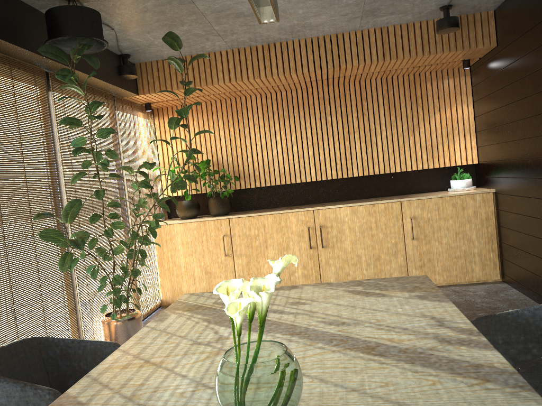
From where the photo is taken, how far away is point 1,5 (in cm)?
377

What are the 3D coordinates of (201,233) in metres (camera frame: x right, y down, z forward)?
(-1.03, 0.45, 6.92)

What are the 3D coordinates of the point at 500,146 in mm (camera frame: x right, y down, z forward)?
(2934, -721, 6002)

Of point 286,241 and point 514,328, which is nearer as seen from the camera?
point 514,328

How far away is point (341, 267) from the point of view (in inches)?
263

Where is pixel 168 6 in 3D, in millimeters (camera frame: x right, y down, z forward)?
(-990, -1891, 4513)

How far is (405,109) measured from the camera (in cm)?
703

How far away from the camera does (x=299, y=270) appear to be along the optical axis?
6770 mm

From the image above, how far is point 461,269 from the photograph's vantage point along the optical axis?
21.3 feet

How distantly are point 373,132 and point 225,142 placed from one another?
7.67 ft

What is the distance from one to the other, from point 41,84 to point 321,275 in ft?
14.0

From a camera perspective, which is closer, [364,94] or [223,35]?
[223,35]

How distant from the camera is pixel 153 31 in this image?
5.16 m

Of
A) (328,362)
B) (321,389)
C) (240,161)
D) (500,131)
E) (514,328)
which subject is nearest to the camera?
(321,389)

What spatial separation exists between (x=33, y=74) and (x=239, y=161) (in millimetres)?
3448

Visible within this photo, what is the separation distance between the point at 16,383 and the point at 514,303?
515cm

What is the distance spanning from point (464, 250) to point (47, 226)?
5.21m

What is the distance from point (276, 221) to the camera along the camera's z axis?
6767 mm

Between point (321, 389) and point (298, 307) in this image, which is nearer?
point (321, 389)

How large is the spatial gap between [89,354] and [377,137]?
5370mm

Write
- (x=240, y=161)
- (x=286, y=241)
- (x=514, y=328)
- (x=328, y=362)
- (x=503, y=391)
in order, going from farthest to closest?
(x=240, y=161) > (x=286, y=241) > (x=514, y=328) > (x=328, y=362) > (x=503, y=391)

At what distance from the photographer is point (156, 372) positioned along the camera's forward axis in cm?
210

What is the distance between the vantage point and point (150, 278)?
22.2 ft
